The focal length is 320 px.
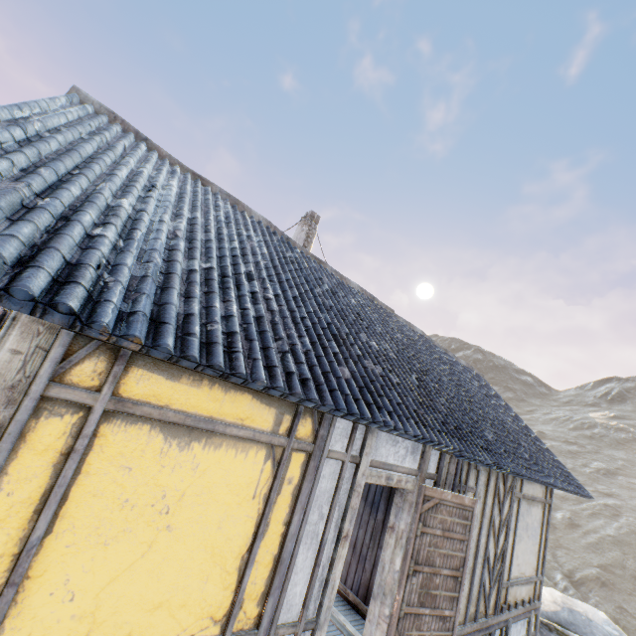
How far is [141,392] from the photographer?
2.51 metres

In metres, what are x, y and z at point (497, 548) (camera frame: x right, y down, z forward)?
(3.61, 4.63, 6.40)

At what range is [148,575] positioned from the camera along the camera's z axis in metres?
2.53

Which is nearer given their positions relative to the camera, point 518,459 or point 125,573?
point 125,573

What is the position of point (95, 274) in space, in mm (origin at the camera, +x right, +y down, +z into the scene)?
(-1480, -288, 2119)

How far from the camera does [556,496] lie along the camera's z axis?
40.6 m

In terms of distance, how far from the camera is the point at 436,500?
4.73 meters

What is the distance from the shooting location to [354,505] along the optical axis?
12.7 feet

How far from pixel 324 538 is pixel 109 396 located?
281 centimetres

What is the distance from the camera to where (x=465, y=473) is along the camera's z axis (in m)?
5.69

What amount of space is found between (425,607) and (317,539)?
91.6 inches

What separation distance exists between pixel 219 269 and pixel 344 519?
327cm

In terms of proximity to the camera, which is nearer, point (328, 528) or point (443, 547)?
point (328, 528)

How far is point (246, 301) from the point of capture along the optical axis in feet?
10.7

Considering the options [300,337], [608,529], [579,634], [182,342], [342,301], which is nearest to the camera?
[182,342]

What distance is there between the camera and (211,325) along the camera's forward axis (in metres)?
2.55

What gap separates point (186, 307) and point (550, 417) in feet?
303

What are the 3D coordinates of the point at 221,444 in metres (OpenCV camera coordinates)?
(-0.89, 1.16, 2.91)

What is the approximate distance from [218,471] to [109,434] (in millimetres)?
977

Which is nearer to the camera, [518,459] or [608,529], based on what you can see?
[518,459]

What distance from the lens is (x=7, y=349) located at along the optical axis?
204cm

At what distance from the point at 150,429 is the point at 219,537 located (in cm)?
123

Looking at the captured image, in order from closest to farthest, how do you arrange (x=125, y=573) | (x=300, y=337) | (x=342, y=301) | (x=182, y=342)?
(x=182, y=342) → (x=125, y=573) → (x=300, y=337) → (x=342, y=301)
